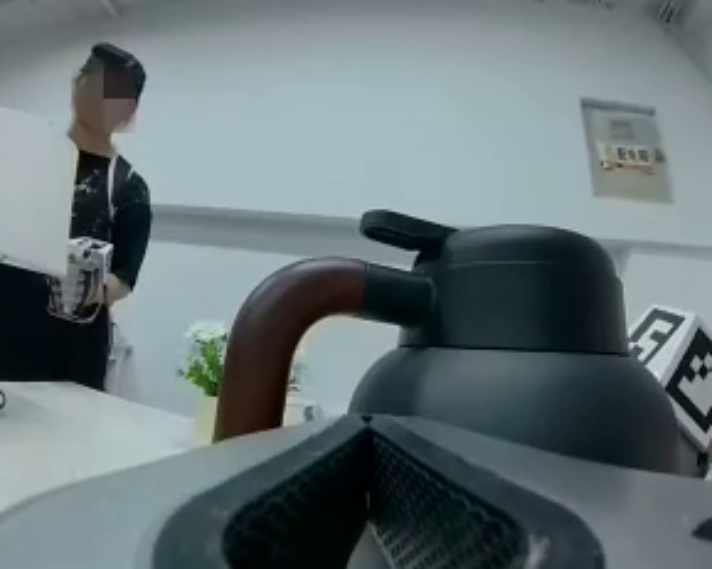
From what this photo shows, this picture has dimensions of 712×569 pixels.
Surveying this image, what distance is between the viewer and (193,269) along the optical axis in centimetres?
184.9

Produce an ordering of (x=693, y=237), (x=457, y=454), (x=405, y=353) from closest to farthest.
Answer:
1. (x=457, y=454)
2. (x=405, y=353)
3. (x=693, y=237)

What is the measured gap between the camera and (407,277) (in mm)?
139

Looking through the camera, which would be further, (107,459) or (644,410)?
(107,459)

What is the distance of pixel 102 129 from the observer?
2.579ft

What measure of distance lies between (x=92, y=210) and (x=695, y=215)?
2.480 meters

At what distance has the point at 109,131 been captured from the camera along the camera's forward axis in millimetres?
804

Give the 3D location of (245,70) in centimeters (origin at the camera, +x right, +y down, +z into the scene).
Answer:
(-66.5, -125.1, 192.0)

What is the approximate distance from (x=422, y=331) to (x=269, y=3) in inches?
106.32

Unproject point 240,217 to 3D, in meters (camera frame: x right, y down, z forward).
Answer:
(-0.594, -0.334, 1.832)

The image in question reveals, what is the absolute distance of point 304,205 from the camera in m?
1.729

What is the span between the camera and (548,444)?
99mm

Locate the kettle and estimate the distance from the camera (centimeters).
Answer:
[523, 323], 11.9 centimeters

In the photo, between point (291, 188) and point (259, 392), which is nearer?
point (259, 392)

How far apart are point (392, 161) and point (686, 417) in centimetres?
166.6

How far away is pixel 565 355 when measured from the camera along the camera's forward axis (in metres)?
0.112

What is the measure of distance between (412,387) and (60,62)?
3658 mm

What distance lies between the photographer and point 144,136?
1.939 metres
